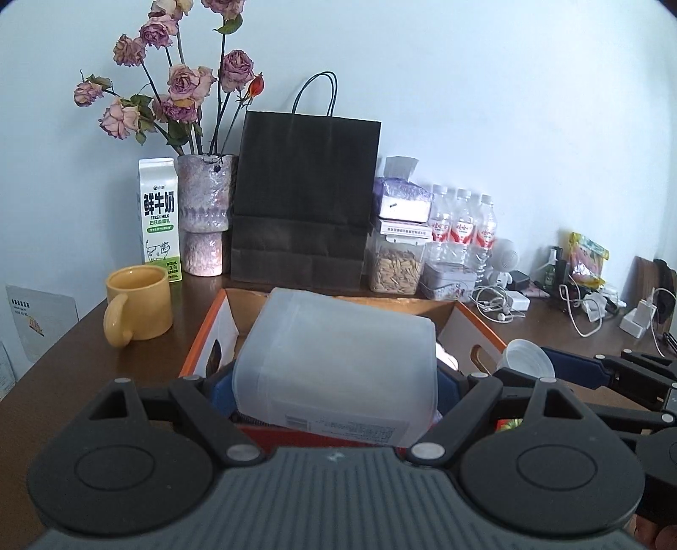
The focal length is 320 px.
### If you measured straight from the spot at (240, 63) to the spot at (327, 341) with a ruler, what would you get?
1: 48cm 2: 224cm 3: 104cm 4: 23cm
1

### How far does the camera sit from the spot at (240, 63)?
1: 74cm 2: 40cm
2

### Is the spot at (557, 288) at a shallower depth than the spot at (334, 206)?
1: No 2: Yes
1

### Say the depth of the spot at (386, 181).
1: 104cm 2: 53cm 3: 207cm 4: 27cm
2

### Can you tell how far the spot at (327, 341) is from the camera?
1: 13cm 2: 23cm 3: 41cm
1

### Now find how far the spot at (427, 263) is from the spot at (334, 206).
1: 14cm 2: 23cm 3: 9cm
2

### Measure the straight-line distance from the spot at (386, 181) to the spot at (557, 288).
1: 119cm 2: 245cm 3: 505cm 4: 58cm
4

